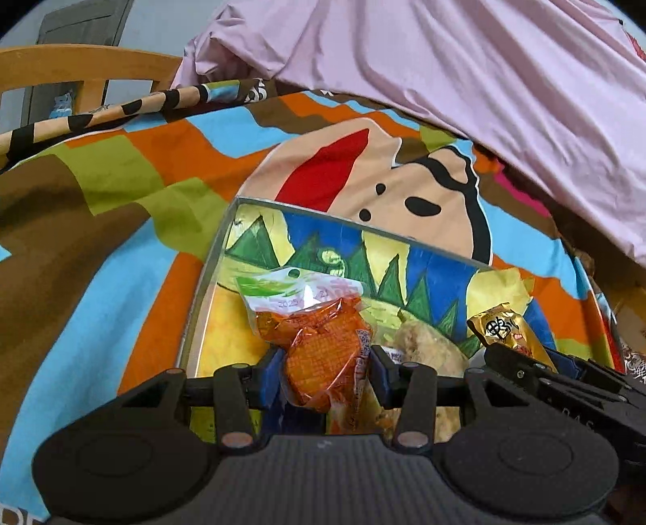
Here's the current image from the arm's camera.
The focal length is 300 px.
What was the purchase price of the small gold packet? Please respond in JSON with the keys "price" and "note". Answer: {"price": null, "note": "The price cannot be determined from the photo."}
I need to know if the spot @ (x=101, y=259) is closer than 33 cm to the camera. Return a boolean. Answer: True
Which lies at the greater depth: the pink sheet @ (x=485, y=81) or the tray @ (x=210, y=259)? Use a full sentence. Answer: Of the pink sheet @ (x=485, y=81) and the tray @ (x=210, y=259), the more remote from the camera is the pink sheet.
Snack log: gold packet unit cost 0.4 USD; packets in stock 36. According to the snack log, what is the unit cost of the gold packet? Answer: The unit cost of the gold packet is 0.4 USD.
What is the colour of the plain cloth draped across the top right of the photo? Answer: Pale pink
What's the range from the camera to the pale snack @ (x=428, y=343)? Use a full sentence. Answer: The z-distance from the camera to the pale snack @ (x=428, y=343) is 18.2 cm.
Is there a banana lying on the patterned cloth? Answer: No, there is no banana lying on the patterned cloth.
